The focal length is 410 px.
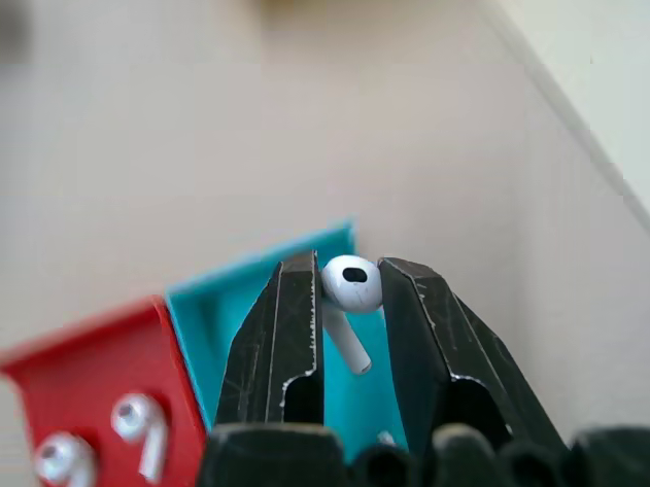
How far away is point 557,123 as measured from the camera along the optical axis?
19.4 cm

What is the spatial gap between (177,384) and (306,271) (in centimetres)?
10.2

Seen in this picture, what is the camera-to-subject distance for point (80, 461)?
0.491 feet

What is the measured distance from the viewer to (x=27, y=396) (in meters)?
0.16

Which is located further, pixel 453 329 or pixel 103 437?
pixel 103 437

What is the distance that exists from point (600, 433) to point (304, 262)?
0.06m

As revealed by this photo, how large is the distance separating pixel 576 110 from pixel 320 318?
19.2 cm

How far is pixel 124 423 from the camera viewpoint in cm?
14.6

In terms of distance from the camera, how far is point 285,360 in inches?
2.40

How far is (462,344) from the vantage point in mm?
66

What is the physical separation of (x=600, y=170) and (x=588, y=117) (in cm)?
2.7

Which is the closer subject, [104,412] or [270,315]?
[270,315]

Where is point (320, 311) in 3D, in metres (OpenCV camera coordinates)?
(-0.001, 0.012, 0.071)

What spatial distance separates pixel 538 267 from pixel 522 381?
0.424 feet

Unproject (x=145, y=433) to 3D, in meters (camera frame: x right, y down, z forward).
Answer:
(-0.068, 0.073, 0.153)

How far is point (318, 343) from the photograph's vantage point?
6.4 cm

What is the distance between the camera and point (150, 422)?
0.491 ft

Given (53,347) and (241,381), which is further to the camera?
(53,347)

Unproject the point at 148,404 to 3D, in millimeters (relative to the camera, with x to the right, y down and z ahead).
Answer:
(-66, 60, 150)

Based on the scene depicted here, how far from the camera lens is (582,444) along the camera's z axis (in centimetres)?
4.9
